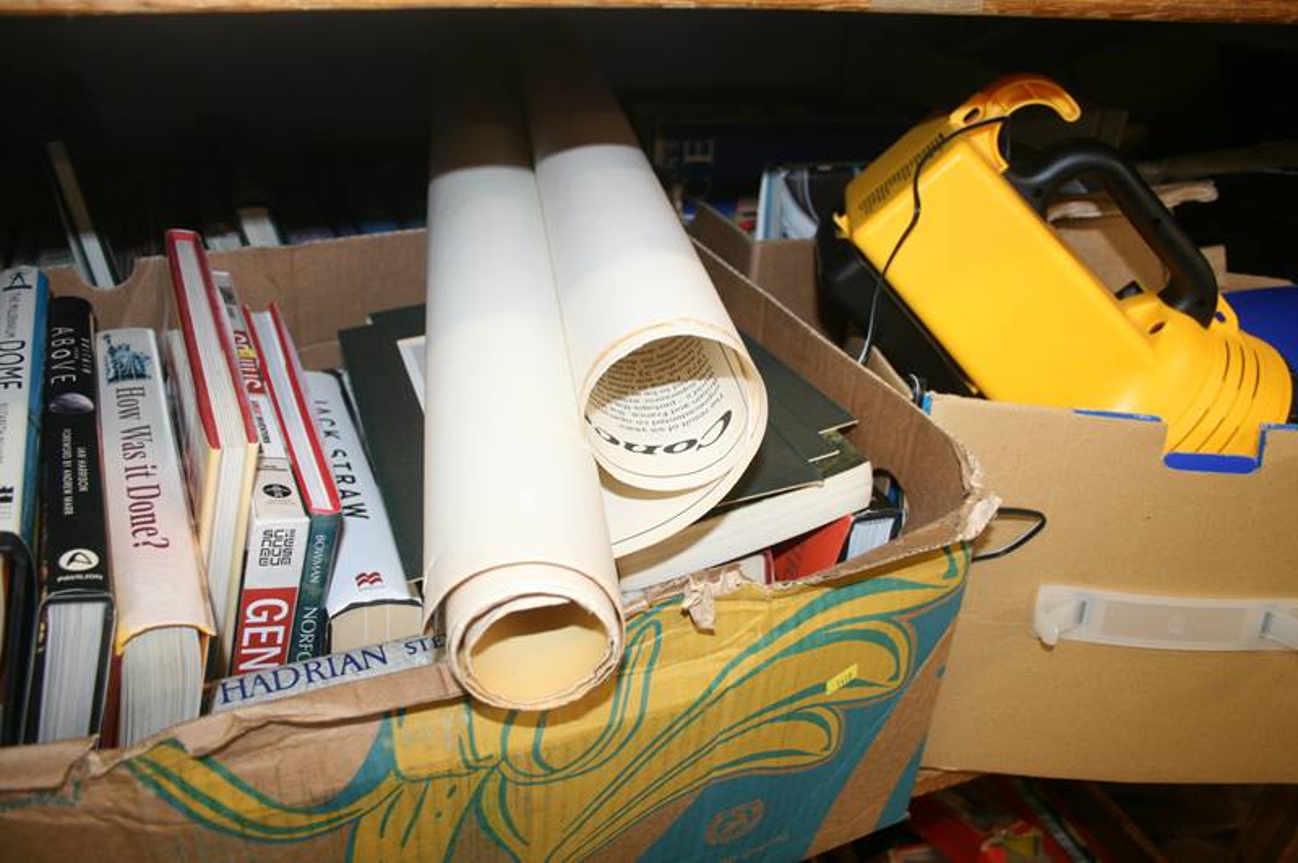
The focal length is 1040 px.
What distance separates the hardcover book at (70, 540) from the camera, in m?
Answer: I'd say 0.533m.
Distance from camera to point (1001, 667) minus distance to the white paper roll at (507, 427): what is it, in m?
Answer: Around 0.175m deeper.
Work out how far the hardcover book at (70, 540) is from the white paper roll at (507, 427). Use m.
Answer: Roughly 0.232m in a straight line.
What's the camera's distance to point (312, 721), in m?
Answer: It's roughly 0.480m from the lens.
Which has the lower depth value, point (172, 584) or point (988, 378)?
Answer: I'd say point (172, 584).
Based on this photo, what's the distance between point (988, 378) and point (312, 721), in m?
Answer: Best guess: 0.471m.
